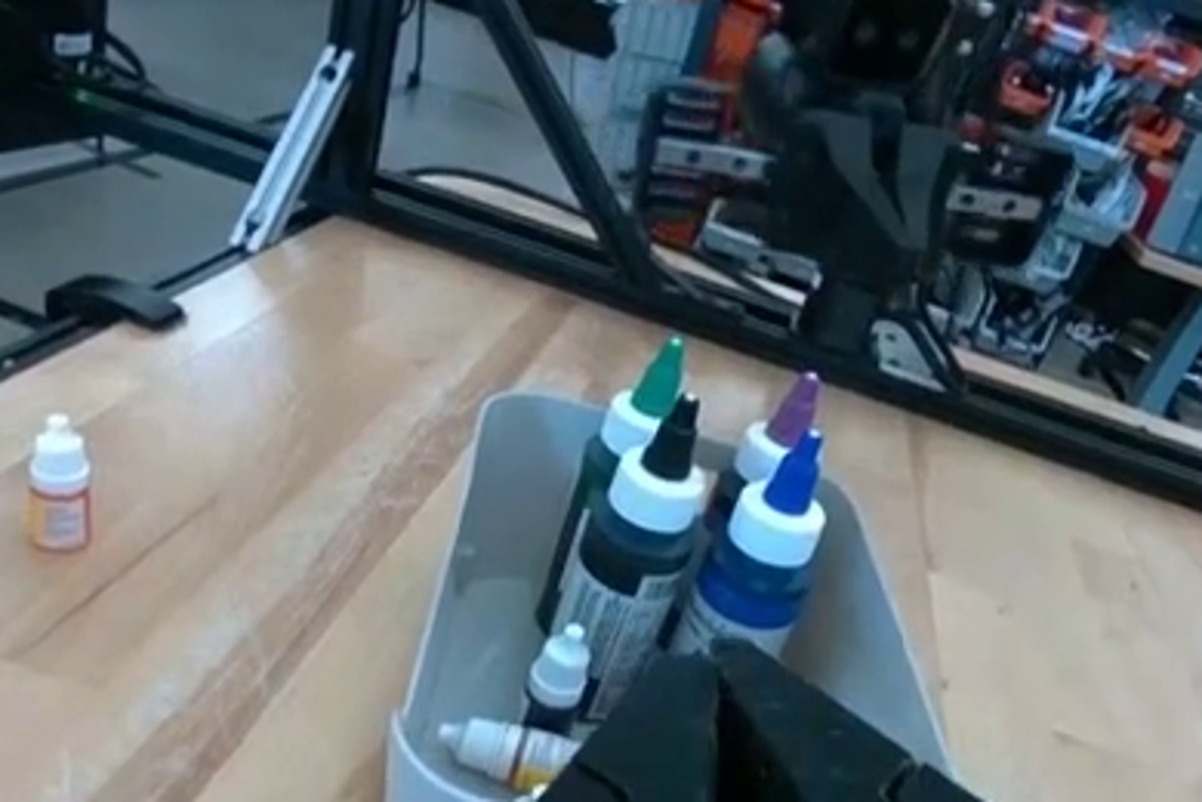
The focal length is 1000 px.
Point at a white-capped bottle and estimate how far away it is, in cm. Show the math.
Location: (63, 473)
Opposite edges: (60, 414), (60, 550)
Size in the image = 550 - 414 = 136 px
Physical size: about 4.8 cm
Depth = focal length * physical size / size in the image = 1000 * 4.8 / 136 = 35.3 cm
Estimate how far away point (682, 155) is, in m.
0.409
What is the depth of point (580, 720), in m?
0.327
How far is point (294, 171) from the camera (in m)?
0.619
